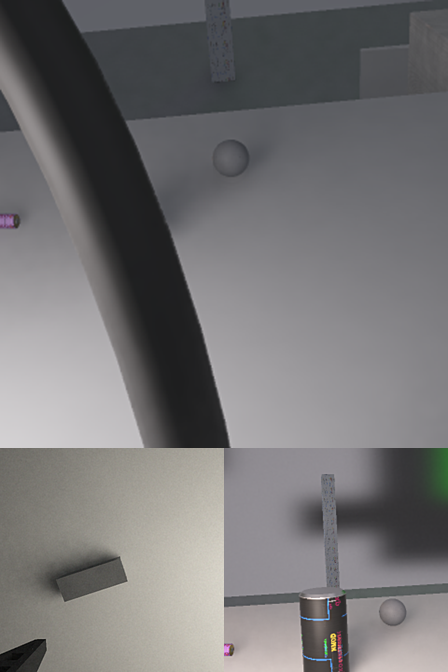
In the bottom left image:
the block along-axis offset from the jaw tips (cm)	10.6
required lateral move for the block	left
